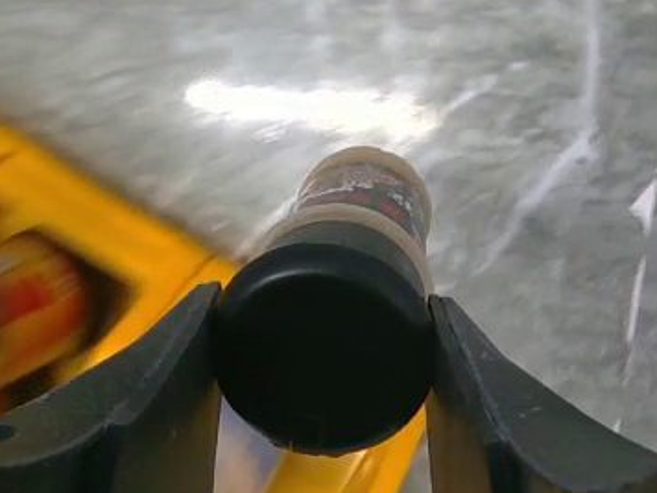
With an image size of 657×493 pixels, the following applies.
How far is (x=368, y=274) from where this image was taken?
0.12 m

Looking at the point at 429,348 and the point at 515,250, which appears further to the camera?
the point at 515,250

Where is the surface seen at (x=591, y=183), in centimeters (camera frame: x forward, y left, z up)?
(32.3, -12.0, 2.9)

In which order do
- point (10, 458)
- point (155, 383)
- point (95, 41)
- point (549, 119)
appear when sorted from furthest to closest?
point (95, 41)
point (549, 119)
point (155, 383)
point (10, 458)

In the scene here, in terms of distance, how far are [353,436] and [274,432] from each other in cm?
1.4

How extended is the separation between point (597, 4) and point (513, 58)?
4.3cm

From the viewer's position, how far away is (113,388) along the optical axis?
0.308ft

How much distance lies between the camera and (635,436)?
1.100ft

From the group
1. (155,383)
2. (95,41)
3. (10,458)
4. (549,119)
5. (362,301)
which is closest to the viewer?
(10,458)

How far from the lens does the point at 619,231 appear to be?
12.75 inches

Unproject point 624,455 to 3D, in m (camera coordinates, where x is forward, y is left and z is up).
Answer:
(0.070, -0.029, -0.020)

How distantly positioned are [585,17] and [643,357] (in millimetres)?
158

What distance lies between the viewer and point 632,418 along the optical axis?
33.4cm

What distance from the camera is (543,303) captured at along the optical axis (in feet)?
1.10

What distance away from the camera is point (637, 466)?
0.214 ft

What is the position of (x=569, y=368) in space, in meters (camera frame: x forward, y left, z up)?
(0.337, -0.114, -0.057)

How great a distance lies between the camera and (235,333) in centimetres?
12.9

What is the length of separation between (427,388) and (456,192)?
21.7cm

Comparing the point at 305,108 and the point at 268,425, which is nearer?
the point at 268,425

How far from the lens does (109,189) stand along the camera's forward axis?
14.47 inches

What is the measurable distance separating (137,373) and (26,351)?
8.62 inches

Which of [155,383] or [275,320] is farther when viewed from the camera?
[275,320]
